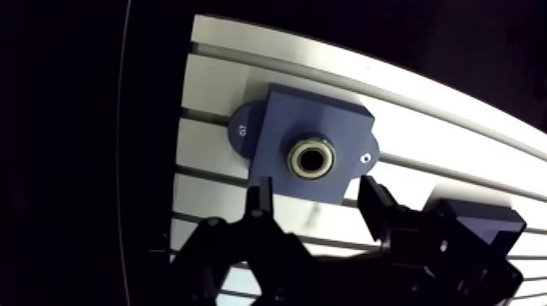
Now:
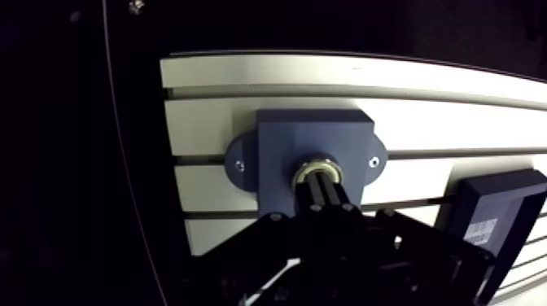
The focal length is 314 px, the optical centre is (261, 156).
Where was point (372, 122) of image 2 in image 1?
[373, 118]
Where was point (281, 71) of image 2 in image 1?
[301, 52]
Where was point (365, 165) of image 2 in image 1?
[356, 158]
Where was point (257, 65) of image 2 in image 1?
[281, 42]
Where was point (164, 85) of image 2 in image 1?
[192, 39]
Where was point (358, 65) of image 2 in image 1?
[371, 65]
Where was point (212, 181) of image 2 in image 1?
[211, 140]
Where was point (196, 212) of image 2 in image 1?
[188, 168]
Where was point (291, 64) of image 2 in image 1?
[311, 49]
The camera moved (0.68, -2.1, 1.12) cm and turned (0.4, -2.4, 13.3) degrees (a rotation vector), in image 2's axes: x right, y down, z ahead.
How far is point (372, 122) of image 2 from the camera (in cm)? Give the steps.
Match in image 1: (373, 118)
Lens distortion: too large to triangulate
Depth ≈ 19.0 cm
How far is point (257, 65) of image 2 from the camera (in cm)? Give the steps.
Match in image 1: (281, 42)
Lens distortion: too large to triangulate
Depth ≈ 19.4 cm
